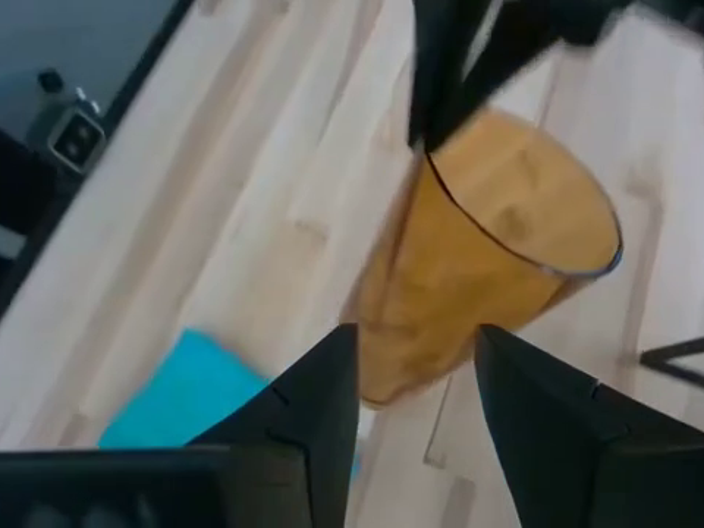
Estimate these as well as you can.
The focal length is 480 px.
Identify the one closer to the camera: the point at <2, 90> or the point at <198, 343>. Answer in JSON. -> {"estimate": "point at <198, 343>"}
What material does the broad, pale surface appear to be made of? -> The surface appears to be made of light-coloured wood.
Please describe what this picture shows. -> The picture shows a tilted amber translucent cup above a pale wooden surface, with black gripper fingers in the foreground and a turquoise item lying nearby.
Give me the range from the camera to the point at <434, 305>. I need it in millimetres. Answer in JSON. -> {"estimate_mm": 199}
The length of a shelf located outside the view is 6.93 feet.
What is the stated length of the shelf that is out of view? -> The stated length of the shelf is 6.93 feet.
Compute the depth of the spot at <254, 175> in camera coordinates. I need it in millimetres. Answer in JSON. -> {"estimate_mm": 437}
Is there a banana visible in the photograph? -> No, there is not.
